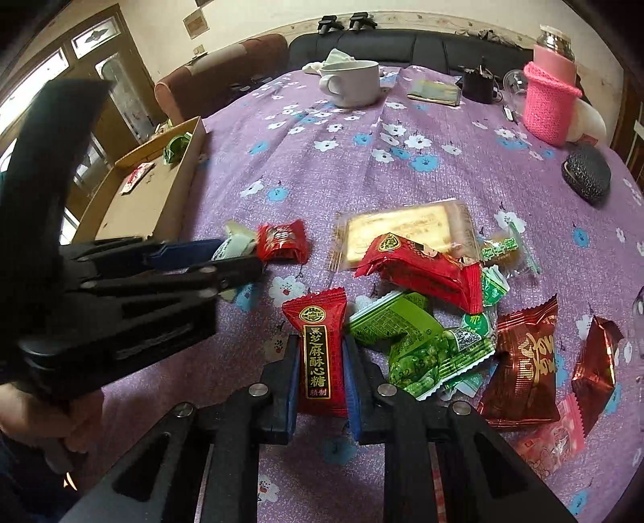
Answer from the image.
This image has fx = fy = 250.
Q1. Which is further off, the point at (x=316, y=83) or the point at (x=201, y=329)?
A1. the point at (x=316, y=83)

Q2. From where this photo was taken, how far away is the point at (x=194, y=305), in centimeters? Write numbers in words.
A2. eight centimetres

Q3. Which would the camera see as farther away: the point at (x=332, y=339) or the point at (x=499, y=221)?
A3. the point at (x=499, y=221)

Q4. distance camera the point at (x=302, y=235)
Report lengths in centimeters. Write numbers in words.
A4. seventeen centimetres

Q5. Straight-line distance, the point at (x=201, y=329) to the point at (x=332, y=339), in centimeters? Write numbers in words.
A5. six centimetres

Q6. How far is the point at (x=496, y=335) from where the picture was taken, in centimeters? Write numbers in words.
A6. ten centimetres

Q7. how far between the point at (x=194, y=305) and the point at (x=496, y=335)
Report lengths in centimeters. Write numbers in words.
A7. fourteen centimetres

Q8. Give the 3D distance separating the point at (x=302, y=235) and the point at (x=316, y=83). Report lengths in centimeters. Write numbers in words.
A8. forty-five centimetres

